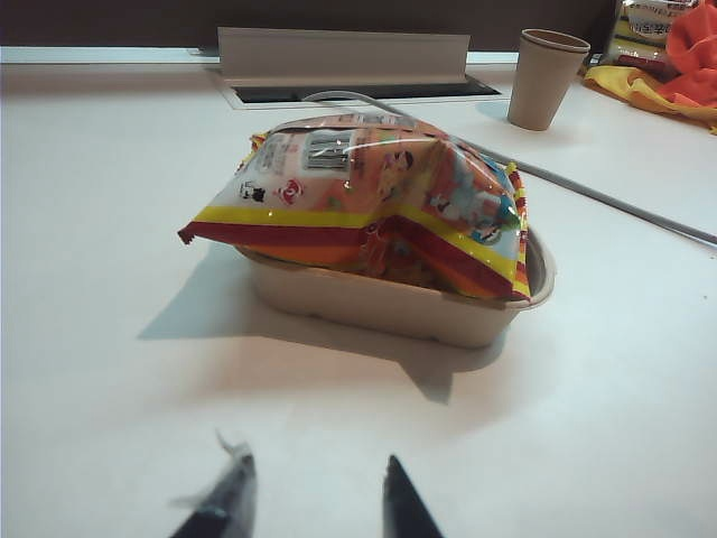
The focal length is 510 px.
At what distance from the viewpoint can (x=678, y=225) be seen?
0.456m

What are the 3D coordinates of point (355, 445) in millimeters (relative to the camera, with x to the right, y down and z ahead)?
(-6, 82, 239)

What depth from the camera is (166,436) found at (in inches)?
9.00

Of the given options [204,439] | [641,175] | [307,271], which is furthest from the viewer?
[641,175]

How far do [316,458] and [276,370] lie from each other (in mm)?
55

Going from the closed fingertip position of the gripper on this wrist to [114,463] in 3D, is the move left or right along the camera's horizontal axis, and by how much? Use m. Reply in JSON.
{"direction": "left", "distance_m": 0.098}

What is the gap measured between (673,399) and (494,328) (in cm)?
11.4

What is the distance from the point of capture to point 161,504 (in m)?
0.205

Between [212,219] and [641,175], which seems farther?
[641,175]

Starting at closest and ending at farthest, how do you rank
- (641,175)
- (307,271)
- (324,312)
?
(307,271)
(324,312)
(641,175)

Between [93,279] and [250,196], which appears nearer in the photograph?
[250,196]

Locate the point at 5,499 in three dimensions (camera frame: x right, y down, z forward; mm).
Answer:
(-142, 89, 197)

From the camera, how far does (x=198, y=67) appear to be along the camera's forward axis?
2.089 feet

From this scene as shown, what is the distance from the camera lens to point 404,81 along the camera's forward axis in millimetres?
721

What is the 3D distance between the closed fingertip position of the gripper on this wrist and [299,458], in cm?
14.4

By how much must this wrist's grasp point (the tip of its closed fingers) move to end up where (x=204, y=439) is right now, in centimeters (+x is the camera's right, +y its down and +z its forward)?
(-6.4, 3.8, 13.5)

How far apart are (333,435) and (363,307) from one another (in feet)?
0.231

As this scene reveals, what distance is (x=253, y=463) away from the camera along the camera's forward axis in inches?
8.82

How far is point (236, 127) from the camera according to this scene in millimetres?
509

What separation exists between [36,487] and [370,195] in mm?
186

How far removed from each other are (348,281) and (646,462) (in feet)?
0.569

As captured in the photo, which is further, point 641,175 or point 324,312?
point 641,175

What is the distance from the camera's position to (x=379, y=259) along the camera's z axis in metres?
0.276

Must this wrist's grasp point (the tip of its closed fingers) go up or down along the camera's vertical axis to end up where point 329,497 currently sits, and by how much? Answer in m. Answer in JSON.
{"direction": "down", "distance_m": 0.059}

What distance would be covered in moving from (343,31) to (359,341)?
0.506m

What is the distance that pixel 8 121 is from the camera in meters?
0.449

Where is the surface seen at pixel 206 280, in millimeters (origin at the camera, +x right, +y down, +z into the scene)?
(-101, 6, 317)
